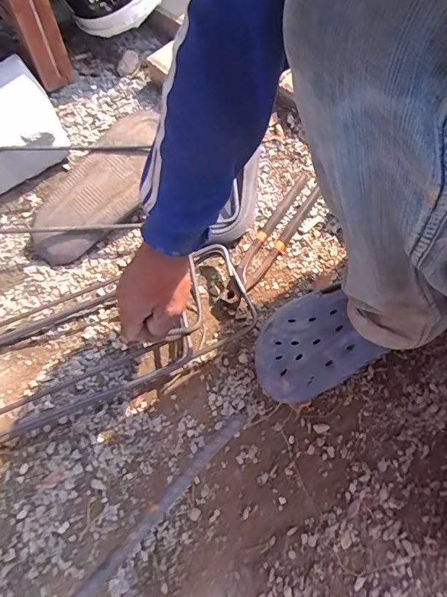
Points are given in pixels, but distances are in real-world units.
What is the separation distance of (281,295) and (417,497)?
0.868 ft

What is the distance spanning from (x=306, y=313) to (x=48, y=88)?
2.003 feet

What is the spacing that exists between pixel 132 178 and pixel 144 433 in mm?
336

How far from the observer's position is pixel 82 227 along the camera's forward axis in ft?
1.942

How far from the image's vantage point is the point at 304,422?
1.627 feet

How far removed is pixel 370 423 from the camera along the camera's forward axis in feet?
1.578

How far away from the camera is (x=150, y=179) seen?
1.255 ft

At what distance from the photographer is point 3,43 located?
0.830 metres

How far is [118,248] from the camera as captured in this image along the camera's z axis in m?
0.618

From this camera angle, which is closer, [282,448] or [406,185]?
[406,185]

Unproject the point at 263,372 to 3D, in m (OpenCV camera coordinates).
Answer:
(0.046, 0.077, 0.467)

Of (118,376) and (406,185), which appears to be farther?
(118,376)

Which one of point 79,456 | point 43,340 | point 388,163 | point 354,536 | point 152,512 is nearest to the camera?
point 388,163

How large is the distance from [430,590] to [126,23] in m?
0.898

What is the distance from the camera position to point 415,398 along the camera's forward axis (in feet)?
1.571

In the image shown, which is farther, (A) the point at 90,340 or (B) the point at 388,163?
(A) the point at 90,340

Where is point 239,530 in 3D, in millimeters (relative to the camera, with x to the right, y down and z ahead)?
(21, 236, 478)

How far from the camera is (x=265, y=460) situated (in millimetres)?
492

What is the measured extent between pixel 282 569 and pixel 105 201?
0.486m

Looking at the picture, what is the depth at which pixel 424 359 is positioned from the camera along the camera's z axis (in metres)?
0.490

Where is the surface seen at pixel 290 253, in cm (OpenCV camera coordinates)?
(9.6, -6.6, 57.0)

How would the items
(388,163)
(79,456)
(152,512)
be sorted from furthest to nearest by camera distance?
(79,456) → (152,512) → (388,163)

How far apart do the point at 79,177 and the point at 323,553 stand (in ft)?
1.795
